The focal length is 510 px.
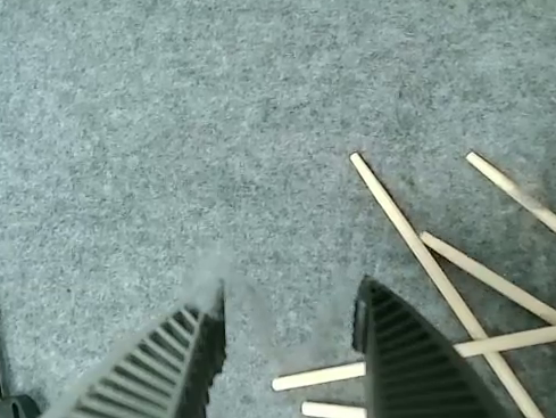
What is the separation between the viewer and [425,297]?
0.749 feet

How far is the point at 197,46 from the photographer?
0.291 m

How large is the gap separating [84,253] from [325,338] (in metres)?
0.137

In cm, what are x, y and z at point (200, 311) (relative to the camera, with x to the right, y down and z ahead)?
(-1.7, 2.3, 11.3)

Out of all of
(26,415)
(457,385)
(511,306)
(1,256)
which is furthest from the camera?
(1,256)

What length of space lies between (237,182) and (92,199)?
84 millimetres

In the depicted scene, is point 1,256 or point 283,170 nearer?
point 283,170

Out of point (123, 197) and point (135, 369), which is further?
point (123, 197)

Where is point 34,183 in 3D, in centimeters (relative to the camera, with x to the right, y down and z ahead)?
(-14.1, -1.4, 29.5)

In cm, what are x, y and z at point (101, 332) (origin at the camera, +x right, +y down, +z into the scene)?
(-9.0, 6.3, 26.2)

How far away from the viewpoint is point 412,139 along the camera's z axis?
24.7 cm

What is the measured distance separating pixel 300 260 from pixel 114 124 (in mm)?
135

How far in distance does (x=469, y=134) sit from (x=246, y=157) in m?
0.108

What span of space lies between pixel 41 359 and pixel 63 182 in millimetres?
96

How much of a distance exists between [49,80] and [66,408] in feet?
0.893

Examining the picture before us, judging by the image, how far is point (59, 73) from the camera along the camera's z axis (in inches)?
12.22

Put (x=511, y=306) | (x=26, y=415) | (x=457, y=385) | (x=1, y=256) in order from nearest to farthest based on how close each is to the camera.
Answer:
(x=457, y=385)
(x=511, y=306)
(x=26, y=415)
(x=1, y=256)

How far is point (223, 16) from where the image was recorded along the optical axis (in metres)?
0.291

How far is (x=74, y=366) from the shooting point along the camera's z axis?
261 millimetres

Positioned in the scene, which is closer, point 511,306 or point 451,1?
point 511,306

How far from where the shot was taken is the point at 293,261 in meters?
0.246

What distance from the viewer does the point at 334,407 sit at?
8.79 inches

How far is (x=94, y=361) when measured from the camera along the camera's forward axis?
0.260m
